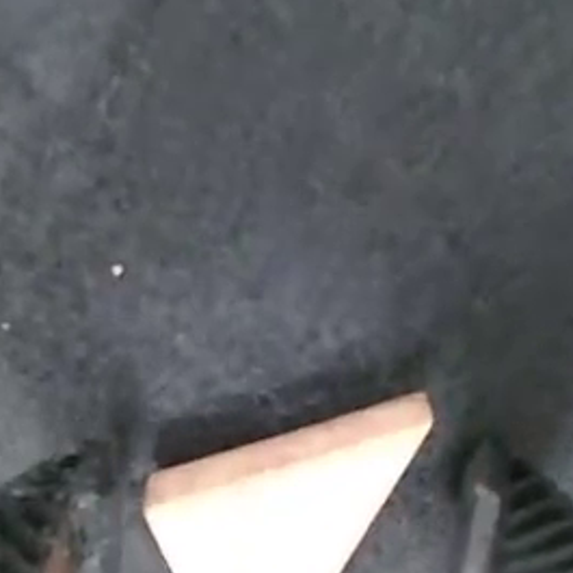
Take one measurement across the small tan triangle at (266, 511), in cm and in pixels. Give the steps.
Actual span ≈ 2.2 cm
Endpoints: (189, 463), (346, 562)
Span in the image = √((346 − 189)² + (562 − 463)²) = 186 px
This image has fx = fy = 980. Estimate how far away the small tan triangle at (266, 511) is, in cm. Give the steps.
Depth = focal length × actual span / span in the image = 980 × 2.2 / 186 = 11.6 cm
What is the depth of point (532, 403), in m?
0.11
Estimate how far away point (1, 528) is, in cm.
10.3
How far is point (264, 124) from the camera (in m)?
0.10
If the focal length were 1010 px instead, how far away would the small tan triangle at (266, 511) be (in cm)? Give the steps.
Depth = focal length × actual span / span in the image = 1010 × 2.2 / 186 = 11.9 cm
